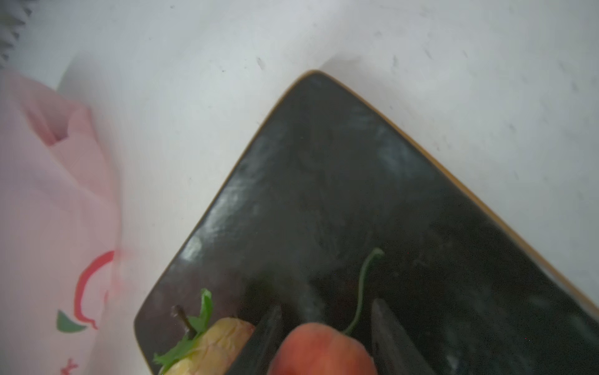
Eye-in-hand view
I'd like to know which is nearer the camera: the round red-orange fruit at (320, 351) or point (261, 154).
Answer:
the round red-orange fruit at (320, 351)
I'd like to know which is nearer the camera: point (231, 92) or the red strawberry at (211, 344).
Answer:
the red strawberry at (211, 344)
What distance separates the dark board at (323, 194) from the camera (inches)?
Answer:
4 inches
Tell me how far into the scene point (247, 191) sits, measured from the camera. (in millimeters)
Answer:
117 millimeters
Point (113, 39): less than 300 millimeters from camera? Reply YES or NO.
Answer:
YES
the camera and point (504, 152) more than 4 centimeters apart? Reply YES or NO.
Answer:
YES
